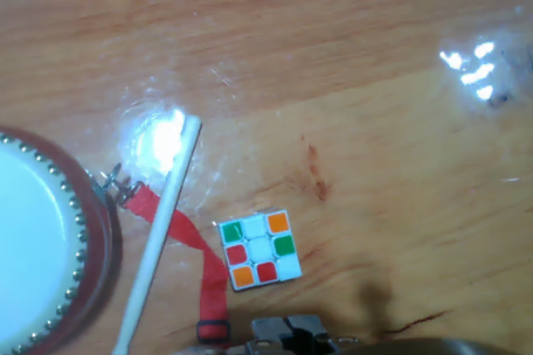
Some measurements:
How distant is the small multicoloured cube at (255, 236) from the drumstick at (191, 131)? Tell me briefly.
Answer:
Around 11.7 centimeters.
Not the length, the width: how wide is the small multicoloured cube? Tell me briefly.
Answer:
Something like 5.5 centimeters.
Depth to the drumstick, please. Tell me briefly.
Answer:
Approximately 47.0 centimeters.
